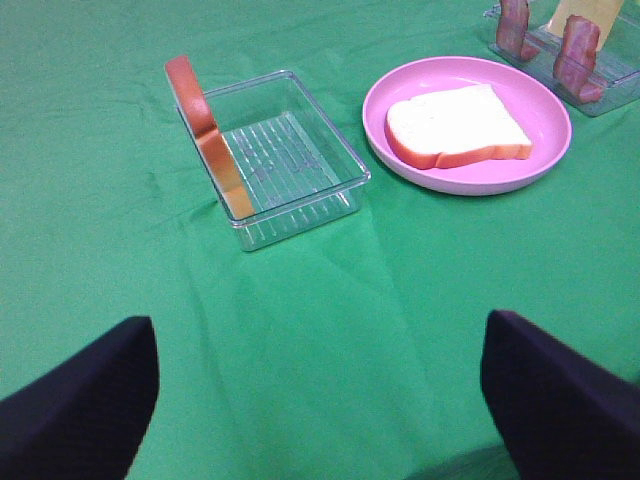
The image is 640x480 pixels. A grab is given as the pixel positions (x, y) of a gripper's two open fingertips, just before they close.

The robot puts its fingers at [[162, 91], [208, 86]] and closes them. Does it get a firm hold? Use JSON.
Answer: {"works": true}

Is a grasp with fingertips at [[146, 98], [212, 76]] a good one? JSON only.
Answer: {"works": true}

